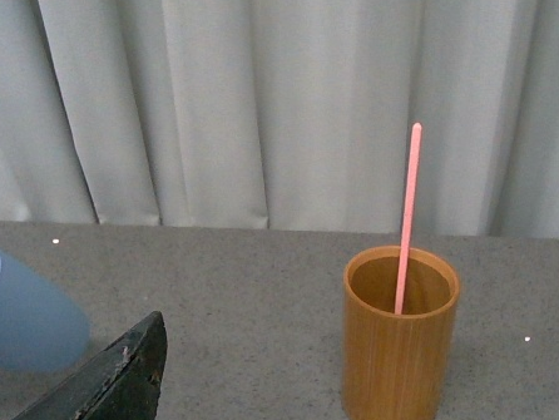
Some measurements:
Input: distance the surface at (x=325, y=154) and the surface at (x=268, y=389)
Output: 28.0cm
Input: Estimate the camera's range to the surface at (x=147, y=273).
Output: 57.7cm
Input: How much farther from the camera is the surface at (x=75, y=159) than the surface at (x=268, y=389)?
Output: 20.5cm
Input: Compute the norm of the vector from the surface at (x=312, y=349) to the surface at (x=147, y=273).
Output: 21.9cm
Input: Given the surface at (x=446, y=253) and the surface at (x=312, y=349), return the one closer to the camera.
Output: The surface at (x=312, y=349)
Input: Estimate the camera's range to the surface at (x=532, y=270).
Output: 55.1cm
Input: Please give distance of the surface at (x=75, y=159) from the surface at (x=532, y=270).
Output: 56.2cm
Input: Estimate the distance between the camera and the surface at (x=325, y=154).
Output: 59.2cm
